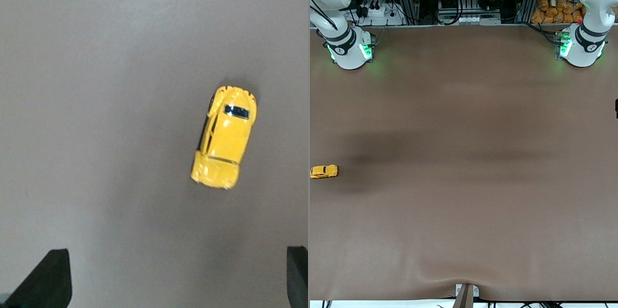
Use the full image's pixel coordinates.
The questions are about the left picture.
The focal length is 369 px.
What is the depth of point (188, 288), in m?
0.433
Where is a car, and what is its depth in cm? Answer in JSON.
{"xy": [224, 136], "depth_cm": 36.7}
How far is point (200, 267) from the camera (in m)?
0.429
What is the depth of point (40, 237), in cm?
40.5
